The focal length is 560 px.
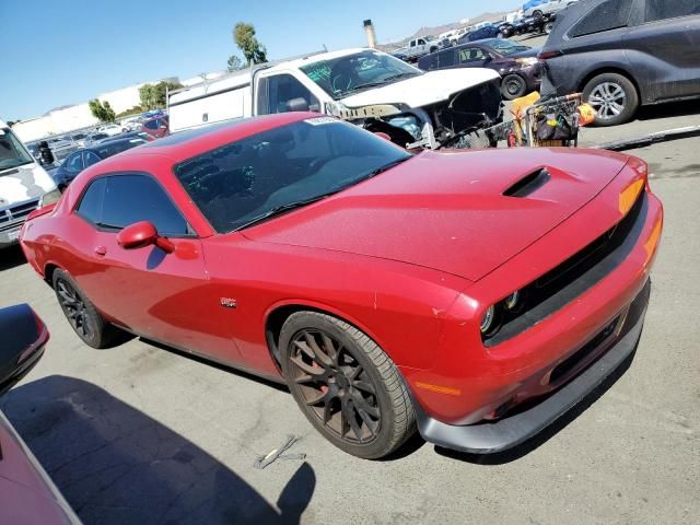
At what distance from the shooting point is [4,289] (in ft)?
24.7

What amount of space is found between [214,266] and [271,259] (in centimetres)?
42

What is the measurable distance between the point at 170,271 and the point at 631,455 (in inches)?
96.1

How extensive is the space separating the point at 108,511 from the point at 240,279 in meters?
1.33

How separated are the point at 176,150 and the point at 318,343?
171 cm

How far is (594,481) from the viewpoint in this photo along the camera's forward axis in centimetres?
225

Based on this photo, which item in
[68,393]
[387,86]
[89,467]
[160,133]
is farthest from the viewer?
[160,133]

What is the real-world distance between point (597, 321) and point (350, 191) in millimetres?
1451

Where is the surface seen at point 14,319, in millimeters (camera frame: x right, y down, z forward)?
(-1279, 219, 2145)

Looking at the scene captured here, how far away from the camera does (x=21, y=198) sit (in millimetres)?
8781

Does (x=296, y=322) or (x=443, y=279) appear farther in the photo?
(x=296, y=322)

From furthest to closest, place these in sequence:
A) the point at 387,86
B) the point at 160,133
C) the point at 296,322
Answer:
the point at 160,133 > the point at 387,86 > the point at 296,322

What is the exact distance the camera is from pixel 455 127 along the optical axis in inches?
272

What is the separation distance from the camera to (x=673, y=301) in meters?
3.39

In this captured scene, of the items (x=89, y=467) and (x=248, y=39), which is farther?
(x=248, y=39)

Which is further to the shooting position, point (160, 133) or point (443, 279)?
point (160, 133)

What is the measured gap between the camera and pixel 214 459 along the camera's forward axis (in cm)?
295

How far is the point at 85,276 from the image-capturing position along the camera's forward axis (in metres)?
4.14

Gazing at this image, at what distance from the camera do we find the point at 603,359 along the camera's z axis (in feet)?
8.10

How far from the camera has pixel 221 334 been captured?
3.04 m

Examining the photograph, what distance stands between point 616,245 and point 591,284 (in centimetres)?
38

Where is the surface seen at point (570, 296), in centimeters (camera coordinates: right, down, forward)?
(87, 14, 222)

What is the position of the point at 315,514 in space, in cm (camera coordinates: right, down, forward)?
(-15, 109, 244)
